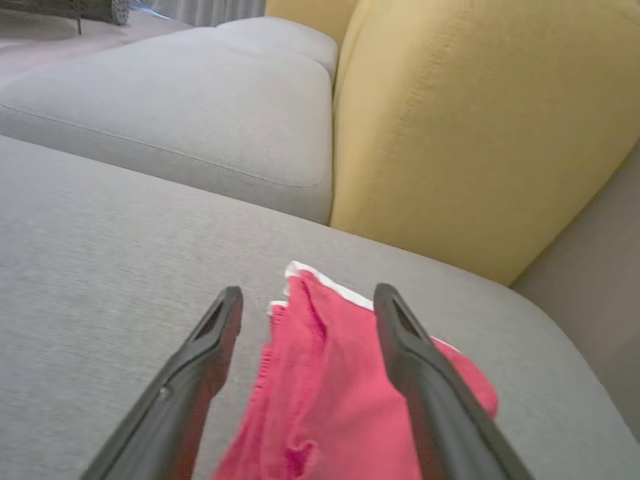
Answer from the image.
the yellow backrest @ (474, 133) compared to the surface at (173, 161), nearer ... the yellow backrest @ (474, 133)
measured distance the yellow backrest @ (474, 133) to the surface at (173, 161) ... 40.1 centimeters
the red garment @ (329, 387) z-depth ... 14.8 centimeters
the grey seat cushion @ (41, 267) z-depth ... 21.0 centimeters
